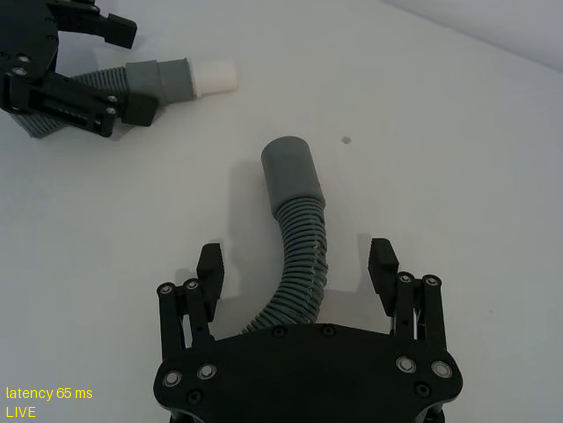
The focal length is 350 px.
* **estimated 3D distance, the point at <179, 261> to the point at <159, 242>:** 0.015 metres.
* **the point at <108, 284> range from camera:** 0.165 metres.
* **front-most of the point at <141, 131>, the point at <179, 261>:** The point at <179, 261>.
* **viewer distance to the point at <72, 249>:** 0.173 metres.
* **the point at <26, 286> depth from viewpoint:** 0.162 metres.
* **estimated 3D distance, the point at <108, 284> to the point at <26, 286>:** 0.038 metres.
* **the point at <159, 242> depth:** 0.177 metres.
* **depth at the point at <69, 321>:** 0.156 metres.
